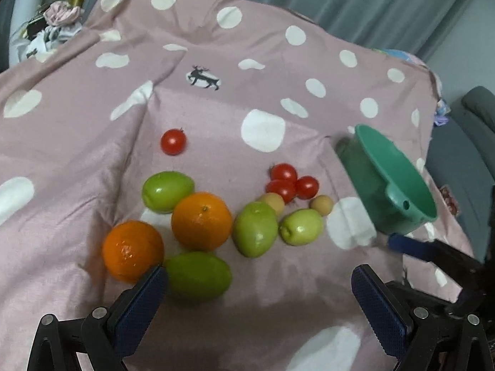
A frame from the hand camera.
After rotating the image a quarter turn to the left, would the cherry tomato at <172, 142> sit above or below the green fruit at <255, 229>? below
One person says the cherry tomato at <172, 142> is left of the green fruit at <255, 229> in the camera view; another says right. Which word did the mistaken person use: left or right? right
